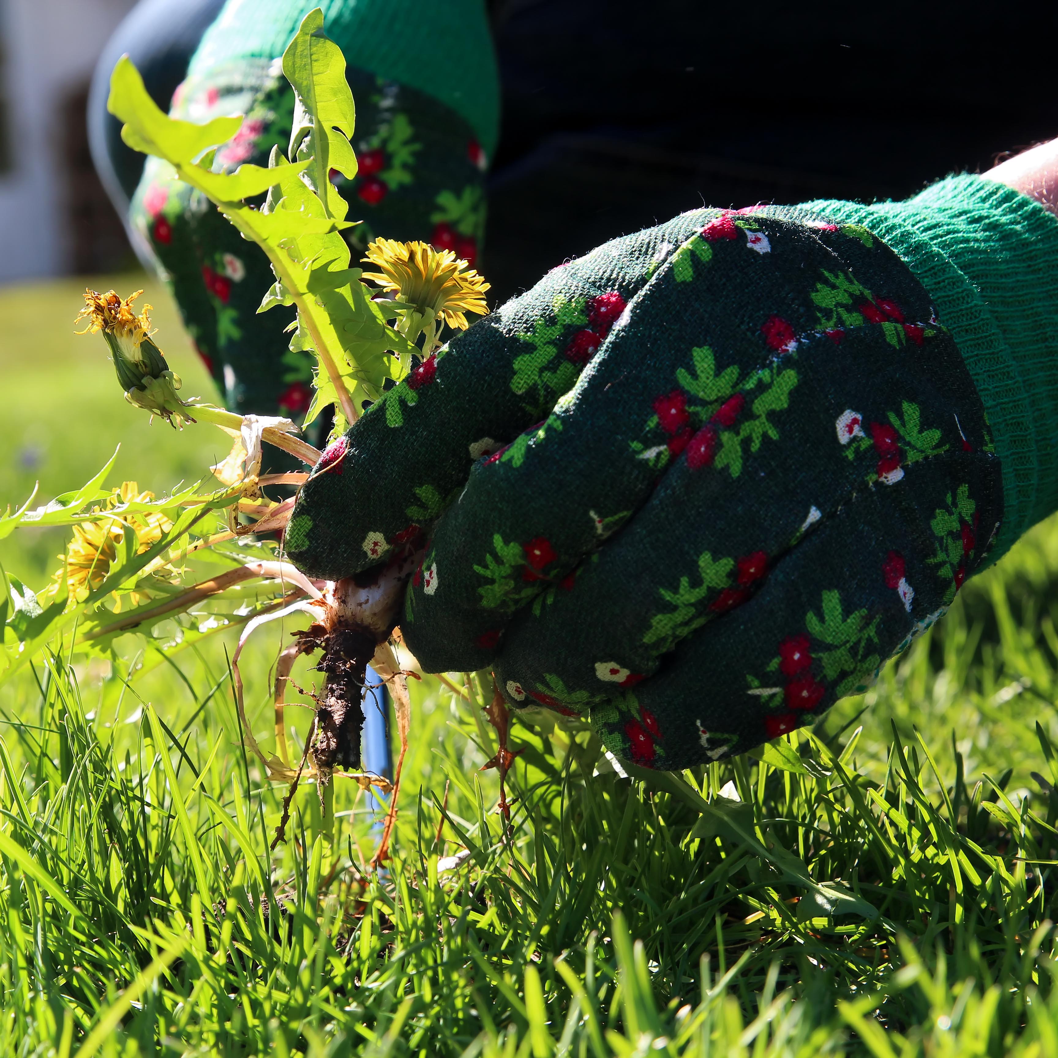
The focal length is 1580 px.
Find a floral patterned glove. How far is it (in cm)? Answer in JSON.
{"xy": [677, 482], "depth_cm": 28.2}
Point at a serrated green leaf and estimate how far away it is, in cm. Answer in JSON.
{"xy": [320, 111], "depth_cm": 32.0}
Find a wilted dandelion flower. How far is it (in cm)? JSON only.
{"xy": [134, 354], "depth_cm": 31.9}
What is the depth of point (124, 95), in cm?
26.7
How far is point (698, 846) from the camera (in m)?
0.349
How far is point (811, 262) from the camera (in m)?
0.296
